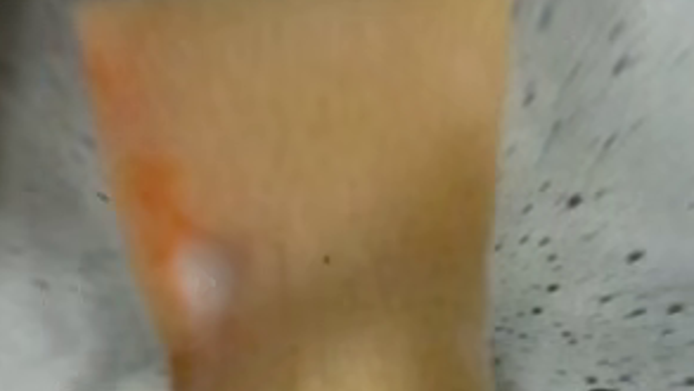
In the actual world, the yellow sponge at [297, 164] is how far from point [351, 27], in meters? About 0.02 m, straight-line.
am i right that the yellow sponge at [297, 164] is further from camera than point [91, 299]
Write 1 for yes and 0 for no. 0
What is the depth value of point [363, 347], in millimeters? 102 mm.
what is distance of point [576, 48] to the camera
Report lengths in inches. The camera is 5 in from point [576, 48].
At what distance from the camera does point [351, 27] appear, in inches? About 4 in from the camera.
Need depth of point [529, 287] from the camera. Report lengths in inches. Estimated at 5 in.
